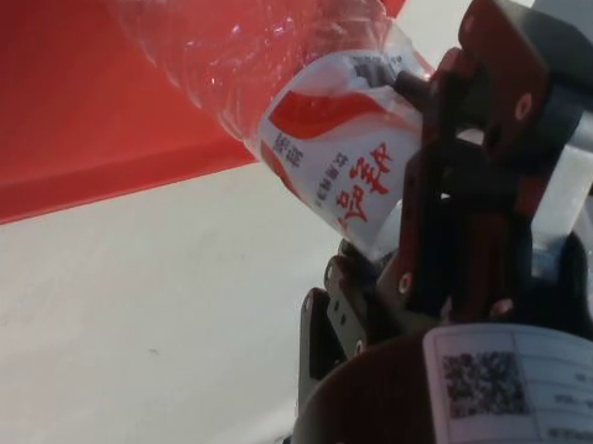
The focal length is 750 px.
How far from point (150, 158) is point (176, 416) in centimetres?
31.5

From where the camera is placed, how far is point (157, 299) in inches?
18.94

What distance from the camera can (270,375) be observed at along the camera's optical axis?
71.4cm

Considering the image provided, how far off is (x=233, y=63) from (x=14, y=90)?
0.100 metres

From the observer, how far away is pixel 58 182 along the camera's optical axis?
0.340 metres

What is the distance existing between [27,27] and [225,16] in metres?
0.081

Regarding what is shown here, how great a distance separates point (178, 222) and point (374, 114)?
251 millimetres

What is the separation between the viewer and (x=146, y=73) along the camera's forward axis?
0.338 metres

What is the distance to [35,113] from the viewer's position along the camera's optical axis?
31.1 cm

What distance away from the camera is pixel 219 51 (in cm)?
25.4

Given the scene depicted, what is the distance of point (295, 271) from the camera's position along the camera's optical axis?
596mm

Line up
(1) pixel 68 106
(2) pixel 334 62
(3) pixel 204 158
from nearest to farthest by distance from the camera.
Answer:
(2) pixel 334 62 < (1) pixel 68 106 < (3) pixel 204 158

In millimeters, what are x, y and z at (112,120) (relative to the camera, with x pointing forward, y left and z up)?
(342, 83, 46)

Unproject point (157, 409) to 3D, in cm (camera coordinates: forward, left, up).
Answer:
(58.9, 10.7, -14.6)

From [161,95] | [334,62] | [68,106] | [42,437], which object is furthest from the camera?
[42,437]

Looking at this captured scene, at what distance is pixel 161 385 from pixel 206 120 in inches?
9.99

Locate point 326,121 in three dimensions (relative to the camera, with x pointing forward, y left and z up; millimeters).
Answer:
(215, -9, 29)

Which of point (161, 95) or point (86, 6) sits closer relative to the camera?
point (86, 6)

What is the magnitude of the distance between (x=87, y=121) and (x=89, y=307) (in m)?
0.140

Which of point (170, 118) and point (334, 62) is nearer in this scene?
point (334, 62)

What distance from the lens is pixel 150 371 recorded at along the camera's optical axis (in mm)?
539

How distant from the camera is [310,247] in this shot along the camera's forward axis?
23.17 inches

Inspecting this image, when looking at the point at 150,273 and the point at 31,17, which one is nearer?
the point at 31,17
